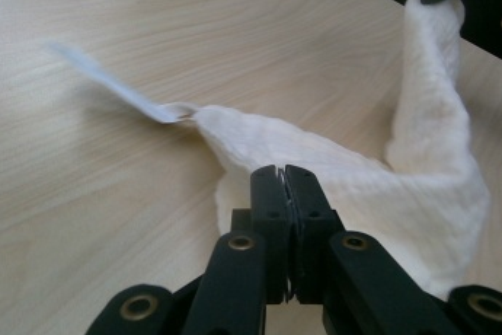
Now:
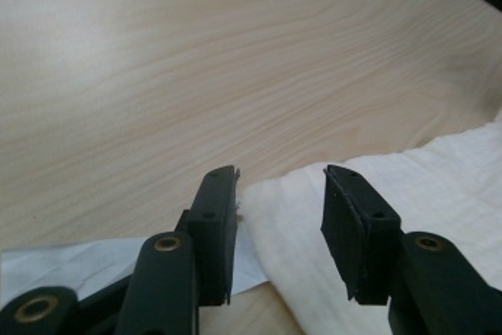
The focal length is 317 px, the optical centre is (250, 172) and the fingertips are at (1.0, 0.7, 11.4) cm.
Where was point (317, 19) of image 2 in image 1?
[229, 21]
